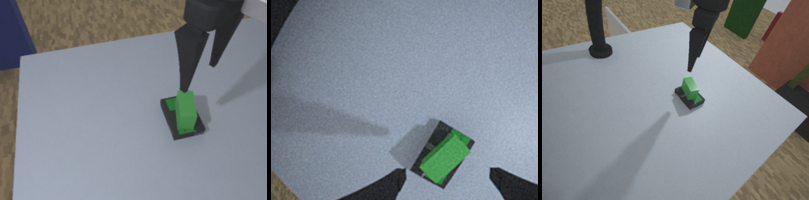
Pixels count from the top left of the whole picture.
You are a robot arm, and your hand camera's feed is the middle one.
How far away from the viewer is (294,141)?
0.341m

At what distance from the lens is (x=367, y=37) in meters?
0.316

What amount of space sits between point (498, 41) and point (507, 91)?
9.2cm

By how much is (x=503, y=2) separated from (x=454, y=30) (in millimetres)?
126

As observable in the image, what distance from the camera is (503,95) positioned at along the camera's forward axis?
257 millimetres

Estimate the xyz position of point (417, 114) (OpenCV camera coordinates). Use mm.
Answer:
(21, 23, 286)

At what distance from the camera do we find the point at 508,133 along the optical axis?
0.250m

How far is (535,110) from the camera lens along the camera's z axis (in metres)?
0.242

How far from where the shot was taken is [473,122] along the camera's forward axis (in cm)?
26.5

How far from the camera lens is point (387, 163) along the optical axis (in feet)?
0.954

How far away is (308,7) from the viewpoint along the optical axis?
36.4cm

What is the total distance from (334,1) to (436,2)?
0.772 ft

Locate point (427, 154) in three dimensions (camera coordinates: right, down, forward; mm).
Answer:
(34, 84, 256)

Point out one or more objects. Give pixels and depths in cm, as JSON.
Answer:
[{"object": "block", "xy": [444, 157], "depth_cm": 20.8}, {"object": "box", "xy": [432, 145], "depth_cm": 25.6}]
